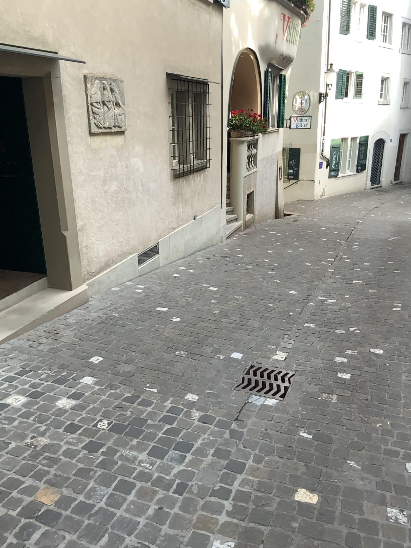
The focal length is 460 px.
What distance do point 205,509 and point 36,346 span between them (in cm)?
223

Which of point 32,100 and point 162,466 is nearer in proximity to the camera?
point 162,466

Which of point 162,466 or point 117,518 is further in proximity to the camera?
point 162,466

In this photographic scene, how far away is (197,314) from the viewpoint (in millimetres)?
4824

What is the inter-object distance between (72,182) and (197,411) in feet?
9.84

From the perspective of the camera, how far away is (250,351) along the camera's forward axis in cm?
400

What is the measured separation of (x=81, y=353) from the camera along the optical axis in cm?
372

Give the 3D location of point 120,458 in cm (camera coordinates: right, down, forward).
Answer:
(-45, 101, 243)

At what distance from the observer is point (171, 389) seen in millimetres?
3225

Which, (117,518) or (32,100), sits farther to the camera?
(32,100)

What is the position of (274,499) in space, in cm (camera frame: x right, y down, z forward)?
(33, 111, 218)

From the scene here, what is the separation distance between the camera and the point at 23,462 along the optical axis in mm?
2338

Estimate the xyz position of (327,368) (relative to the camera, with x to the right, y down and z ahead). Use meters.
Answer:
(0.99, 0.81, 3.68)

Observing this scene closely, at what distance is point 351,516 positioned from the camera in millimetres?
2078

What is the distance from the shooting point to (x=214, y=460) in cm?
247

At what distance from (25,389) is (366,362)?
2642 millimetres

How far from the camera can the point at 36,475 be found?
225 centimetres

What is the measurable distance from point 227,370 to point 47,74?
310cm

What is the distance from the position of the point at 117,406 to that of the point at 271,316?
2350mm

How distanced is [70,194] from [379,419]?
358cm

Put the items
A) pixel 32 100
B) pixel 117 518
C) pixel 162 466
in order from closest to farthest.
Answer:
pixel 117 518 → pixel 162 466 → pixel 32 100

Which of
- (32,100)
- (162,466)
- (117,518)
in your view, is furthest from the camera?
(32,100)

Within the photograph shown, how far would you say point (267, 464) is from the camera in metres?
2.44
